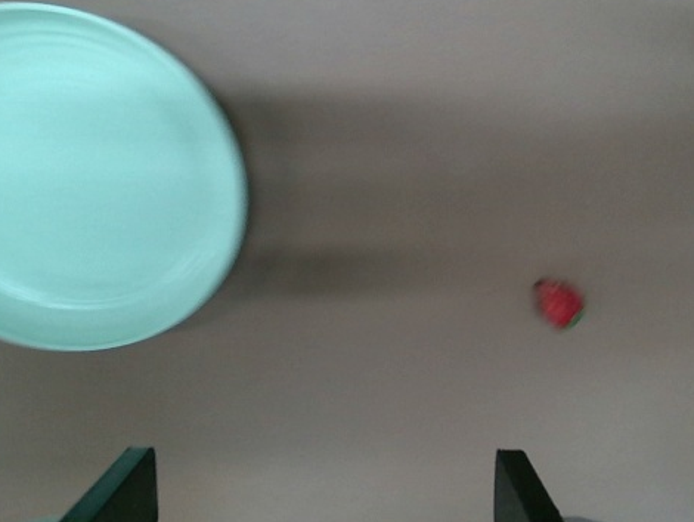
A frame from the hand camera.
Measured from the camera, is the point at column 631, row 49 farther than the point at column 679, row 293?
no
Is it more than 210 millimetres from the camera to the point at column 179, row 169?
yes
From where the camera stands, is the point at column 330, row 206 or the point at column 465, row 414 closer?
the point at column 330, row 206
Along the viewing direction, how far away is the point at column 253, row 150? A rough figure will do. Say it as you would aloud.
three hundred forty-six millimetres
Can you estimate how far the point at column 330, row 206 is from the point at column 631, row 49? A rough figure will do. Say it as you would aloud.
two hundred fourteen millimetres
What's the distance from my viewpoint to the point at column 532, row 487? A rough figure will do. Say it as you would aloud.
one hundred twenty-eight millimetres
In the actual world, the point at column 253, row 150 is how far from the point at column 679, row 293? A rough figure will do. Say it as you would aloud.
three hundred thirty-three millimetres
